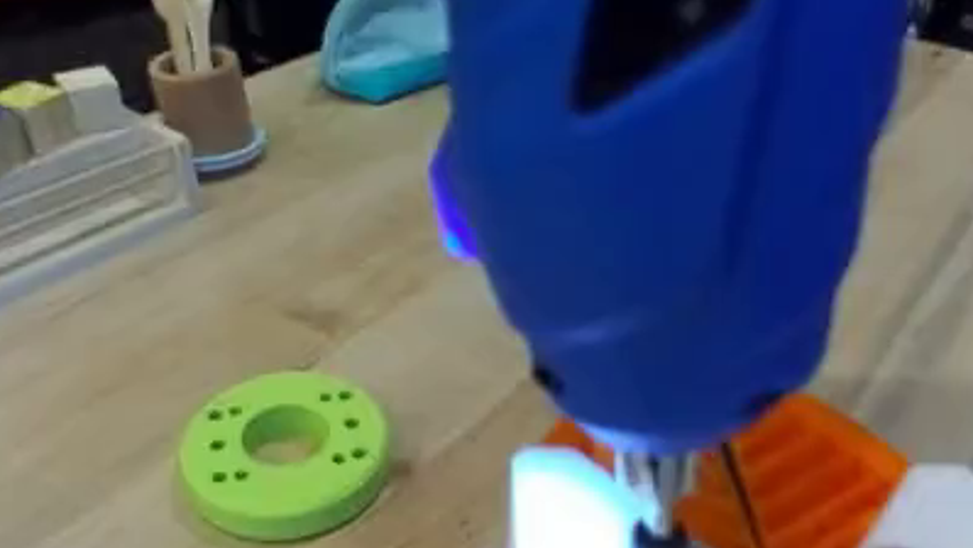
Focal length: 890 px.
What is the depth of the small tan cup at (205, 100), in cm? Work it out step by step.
Real span ~ 5.5 cm
Opposite edges: (159, 109), (243, 93)
Apparent span = sqrt((243 - 159)**2 + (109 - 93)**2) = 86 px
Depth = focal length * real span / apparent span = 890 * 5.5 / 86 = 56.9 cm
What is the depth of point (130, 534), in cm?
36.4
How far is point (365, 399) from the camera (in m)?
0.40
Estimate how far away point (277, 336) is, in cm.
46.9
